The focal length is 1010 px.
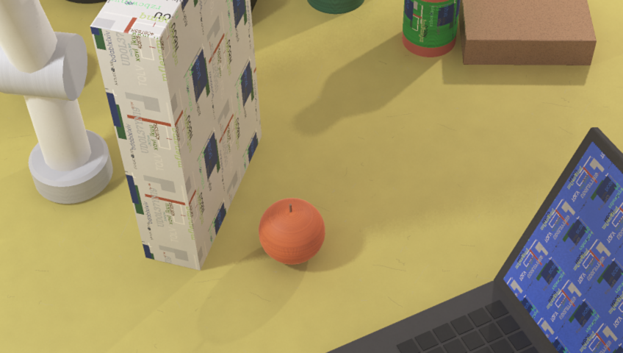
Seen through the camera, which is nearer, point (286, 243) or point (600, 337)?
point (600, 337)

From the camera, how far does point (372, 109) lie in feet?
3.751

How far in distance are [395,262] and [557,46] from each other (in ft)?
1.146

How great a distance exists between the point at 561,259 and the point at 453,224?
0.157m

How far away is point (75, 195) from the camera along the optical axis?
1048mm

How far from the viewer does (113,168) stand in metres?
1.092

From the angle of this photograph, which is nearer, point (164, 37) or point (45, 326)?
point (164, 37)

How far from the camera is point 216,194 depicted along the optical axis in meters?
0.999

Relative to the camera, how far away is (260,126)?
1.106 metres

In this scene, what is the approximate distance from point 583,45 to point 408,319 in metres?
0.422

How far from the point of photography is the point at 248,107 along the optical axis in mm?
1046

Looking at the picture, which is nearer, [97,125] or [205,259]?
[205,259]

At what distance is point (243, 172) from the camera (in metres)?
1.077

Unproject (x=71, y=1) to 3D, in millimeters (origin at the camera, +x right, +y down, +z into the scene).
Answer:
(-303, -222, 1277)

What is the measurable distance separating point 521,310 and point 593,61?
0.384 meters

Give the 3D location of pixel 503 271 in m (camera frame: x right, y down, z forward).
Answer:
(0.182, 0.090, 0.959)

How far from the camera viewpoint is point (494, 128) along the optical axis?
3.674 feet
